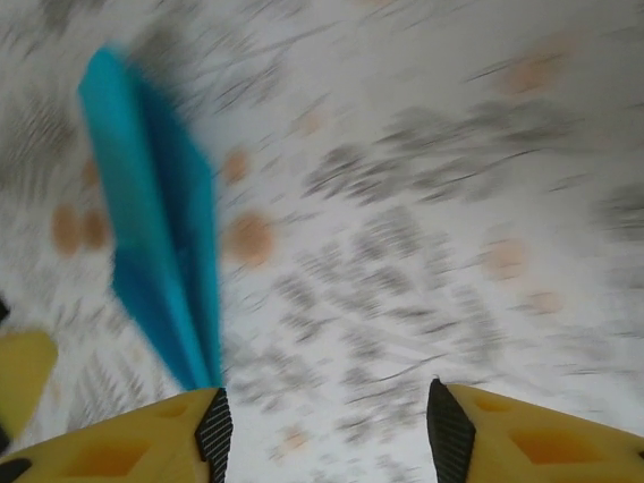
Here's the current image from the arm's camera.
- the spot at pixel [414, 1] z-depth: 16.5 centimeters.
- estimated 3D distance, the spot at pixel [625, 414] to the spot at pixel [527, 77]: 11.1 centimeters.
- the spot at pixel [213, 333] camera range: 23.4 centimeters.
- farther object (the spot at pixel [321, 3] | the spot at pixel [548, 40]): The spot at pixel [321, 3].
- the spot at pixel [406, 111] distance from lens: 17.0 centimeters.
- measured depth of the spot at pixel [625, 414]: 13.6 centimeters.
